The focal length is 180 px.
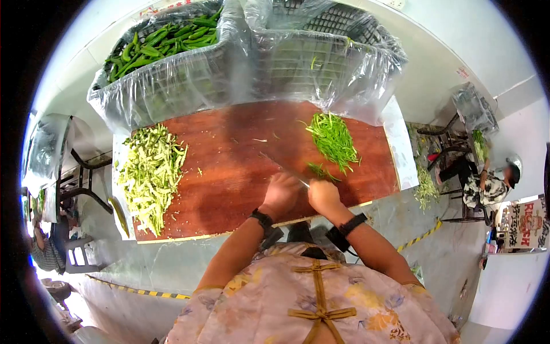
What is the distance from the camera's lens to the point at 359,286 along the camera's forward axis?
206 millimetres

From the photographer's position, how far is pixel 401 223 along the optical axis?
142.3 centimetres

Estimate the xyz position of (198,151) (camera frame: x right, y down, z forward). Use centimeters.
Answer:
(-27.7, -9.2, 47.4)

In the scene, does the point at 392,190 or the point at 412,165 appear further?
the point at 412,165

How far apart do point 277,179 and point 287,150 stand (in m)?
0.104

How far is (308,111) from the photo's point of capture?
547 millimetres

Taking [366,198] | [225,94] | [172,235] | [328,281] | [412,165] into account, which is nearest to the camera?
[328,281]

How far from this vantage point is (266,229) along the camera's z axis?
42.2cm

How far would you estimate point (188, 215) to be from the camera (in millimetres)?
439

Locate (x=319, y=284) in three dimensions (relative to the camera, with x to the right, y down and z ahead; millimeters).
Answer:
(43, 157, 235)

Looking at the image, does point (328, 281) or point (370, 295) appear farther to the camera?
point (328, 281)

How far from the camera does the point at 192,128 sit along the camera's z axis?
0.478 m

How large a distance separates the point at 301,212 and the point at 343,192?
0.154 metres

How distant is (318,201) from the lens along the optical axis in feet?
1.350

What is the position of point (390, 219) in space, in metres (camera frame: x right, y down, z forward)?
(0.901, 0.343, 1.390)

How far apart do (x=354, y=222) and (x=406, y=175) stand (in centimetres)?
45.2

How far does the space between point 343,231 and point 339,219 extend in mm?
29

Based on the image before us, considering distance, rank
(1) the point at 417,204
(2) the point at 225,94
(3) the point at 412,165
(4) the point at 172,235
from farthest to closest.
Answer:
1. (1) the point at 417,204
2. (3) the point at 412,165
3. (2) the point at 225,94
4. (4) the point at 172,235

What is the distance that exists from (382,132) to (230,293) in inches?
28.22

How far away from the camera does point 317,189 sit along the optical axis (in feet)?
1.356

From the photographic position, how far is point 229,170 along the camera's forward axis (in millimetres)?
488

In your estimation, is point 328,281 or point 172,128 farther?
point 172,128

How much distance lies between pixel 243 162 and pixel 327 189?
0.836 feet
